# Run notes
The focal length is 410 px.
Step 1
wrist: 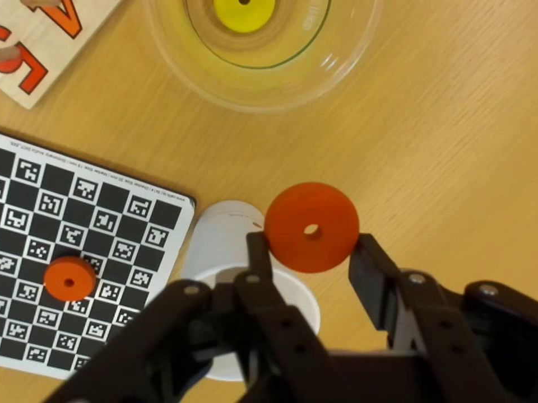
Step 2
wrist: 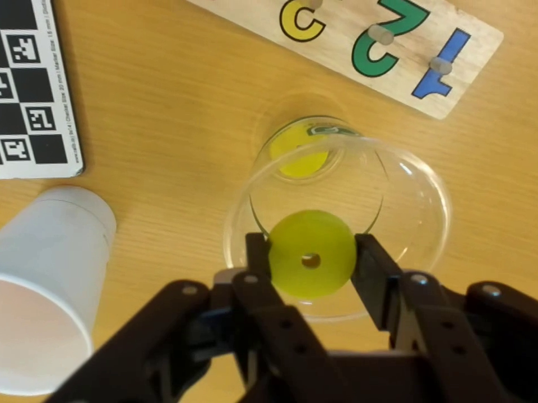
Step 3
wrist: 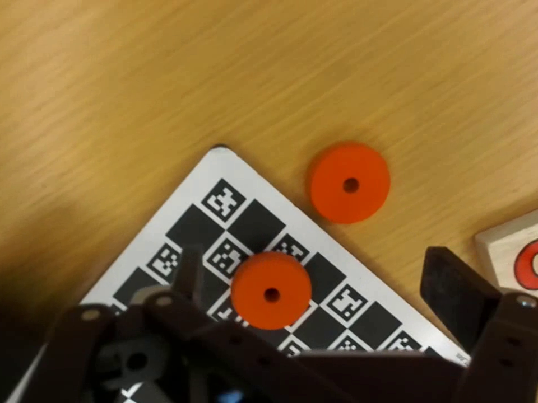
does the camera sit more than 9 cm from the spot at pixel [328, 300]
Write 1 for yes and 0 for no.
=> 1
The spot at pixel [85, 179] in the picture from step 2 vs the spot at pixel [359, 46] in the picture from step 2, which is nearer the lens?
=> The spot at pixel [359, 46] in the picture from step 2
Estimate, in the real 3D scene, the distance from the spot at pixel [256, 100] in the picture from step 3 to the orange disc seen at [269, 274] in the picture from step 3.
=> 7.8 cm
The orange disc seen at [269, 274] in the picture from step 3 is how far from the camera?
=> 18.6 cm
